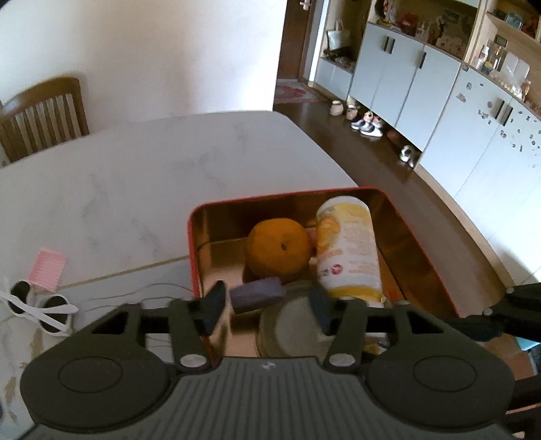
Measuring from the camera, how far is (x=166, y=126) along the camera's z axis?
1.164 ft

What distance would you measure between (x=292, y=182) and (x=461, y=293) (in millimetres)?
1385

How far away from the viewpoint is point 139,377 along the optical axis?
0.163ft

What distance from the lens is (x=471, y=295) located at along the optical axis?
1073 mm

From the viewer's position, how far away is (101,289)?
183 mm

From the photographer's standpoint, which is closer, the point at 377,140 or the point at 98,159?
the point at 98,159

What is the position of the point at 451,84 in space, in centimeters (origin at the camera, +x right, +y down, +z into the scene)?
(122.6, -94.3, 115.9)

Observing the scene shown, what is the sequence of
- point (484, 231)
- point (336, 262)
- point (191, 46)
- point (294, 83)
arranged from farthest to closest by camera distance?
point (294, 83) > point (484, 231) > point (191, 46) > point (336, 262)

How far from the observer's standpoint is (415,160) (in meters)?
1.718

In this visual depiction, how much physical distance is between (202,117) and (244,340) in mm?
349

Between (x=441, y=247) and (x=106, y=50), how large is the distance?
76.89 inches

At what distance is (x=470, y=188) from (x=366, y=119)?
1133 millimetres

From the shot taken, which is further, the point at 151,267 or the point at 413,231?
the point at 413,231

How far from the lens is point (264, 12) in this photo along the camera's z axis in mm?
762

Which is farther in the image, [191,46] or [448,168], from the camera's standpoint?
[448,168]

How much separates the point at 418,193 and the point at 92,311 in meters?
1.902

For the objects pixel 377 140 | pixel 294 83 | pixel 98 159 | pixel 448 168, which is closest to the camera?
pixel 98 159

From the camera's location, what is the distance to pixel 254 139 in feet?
1.152

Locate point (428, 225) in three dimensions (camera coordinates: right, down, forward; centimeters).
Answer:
(102.5, -0.3, 138.7)

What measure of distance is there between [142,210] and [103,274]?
82 mm

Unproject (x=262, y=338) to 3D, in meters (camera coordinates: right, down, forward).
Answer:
(-0.004, 0.073, 0.153)

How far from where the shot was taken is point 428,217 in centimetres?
143.6

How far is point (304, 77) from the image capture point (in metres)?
2.594
